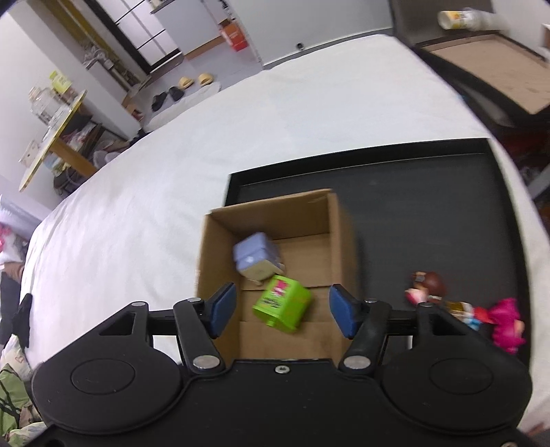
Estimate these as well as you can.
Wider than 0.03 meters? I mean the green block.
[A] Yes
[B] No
[A]
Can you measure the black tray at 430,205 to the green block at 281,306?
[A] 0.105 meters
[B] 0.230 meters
[B]
